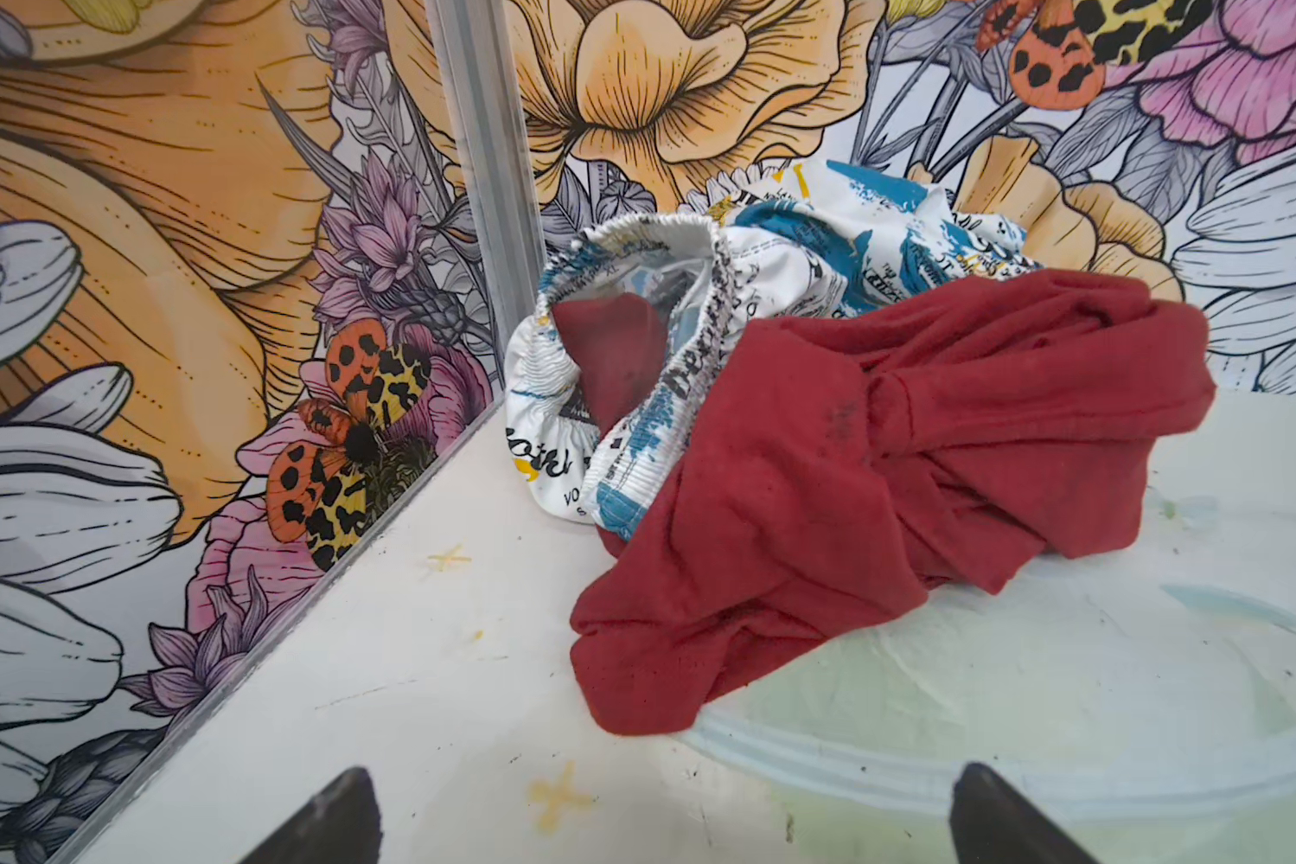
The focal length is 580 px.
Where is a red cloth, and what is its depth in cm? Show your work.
Location: (927, 441)
Endpoints: (610, 570), (1206, 324)
Size in pixels = sqrt((1206 - 610)^2 + (570 - 324)^2) = 645 px
Actual size ≈ 23.3 cm
Distance from the camera = focal length * actual size / size in pixels = 580 * 23.3 / 645 = 21.0 cm
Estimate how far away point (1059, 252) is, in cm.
38.6
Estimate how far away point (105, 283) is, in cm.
23.6
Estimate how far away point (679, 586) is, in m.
0.21
